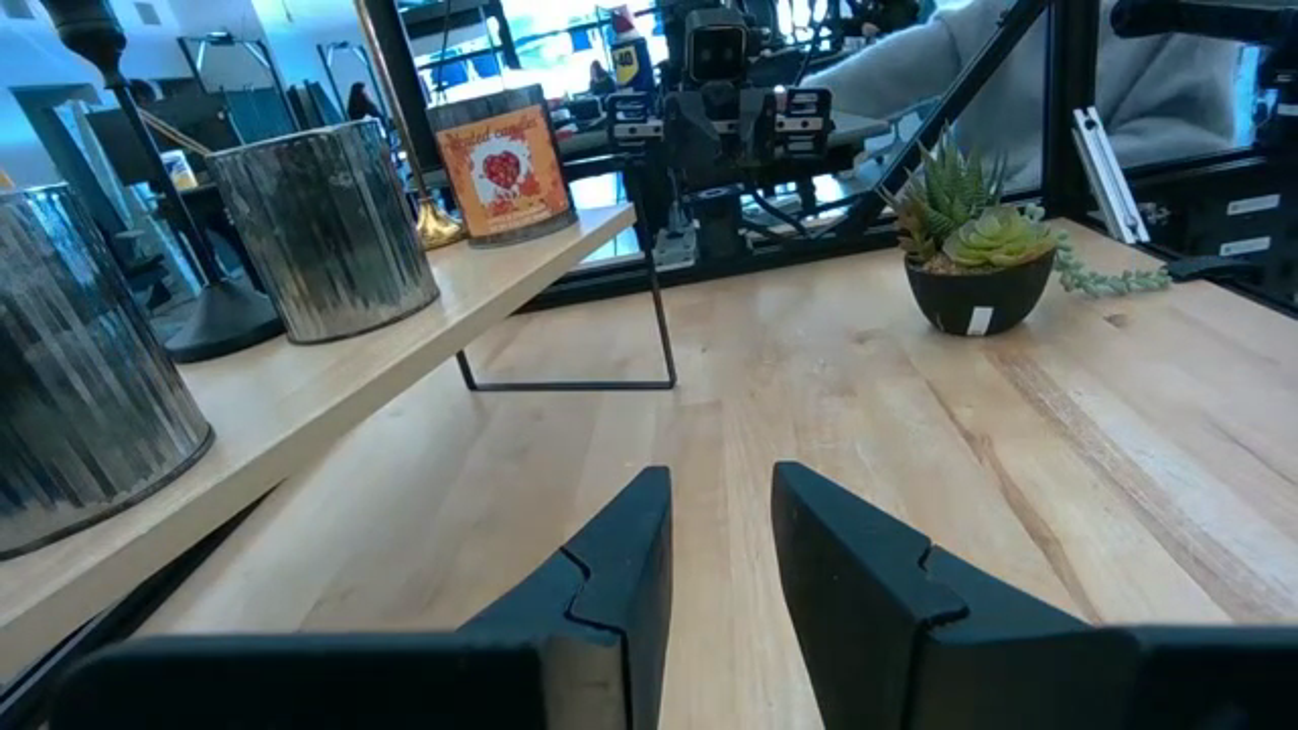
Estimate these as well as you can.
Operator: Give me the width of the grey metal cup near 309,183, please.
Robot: Approx. 7.1cm
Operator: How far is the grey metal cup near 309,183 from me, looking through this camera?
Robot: Approx. 27.1cm
